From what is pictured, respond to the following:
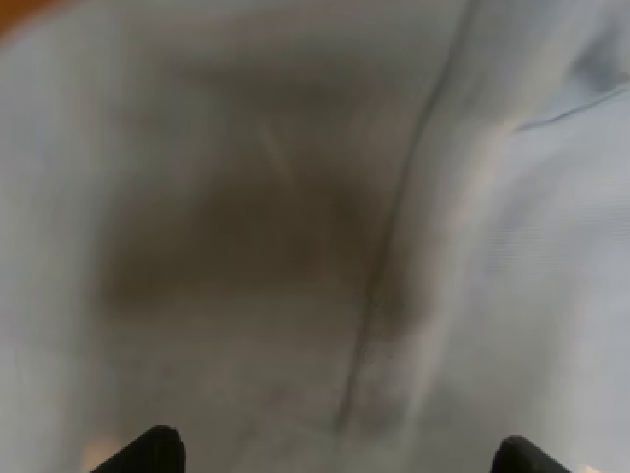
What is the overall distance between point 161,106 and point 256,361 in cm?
6.2

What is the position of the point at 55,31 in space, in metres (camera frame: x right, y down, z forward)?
(-0.056, -0.044, 0.124)

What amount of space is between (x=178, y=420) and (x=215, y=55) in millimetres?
88

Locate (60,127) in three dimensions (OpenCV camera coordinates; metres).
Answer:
(-0.057, -0.024, 0.128)

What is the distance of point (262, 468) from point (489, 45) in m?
0.113

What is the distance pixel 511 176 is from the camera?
4.75 inches

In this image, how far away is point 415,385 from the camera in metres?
0.132

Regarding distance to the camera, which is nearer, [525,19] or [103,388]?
[525,19]

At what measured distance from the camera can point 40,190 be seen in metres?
0.131

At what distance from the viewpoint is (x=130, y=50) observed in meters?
0.123

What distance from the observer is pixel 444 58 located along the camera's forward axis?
11.8 cm

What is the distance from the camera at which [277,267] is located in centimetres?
12.9

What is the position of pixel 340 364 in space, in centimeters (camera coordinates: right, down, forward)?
(0.6, 3.1, 13.2)

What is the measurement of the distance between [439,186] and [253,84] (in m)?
0.046

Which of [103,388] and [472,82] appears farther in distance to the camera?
[103,388]

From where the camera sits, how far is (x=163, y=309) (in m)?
0.134

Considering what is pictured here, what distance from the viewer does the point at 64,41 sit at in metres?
0.124

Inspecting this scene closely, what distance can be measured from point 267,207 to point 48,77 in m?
0.056

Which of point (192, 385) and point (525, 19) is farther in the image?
point (192, 385)

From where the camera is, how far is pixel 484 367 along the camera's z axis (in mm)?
129
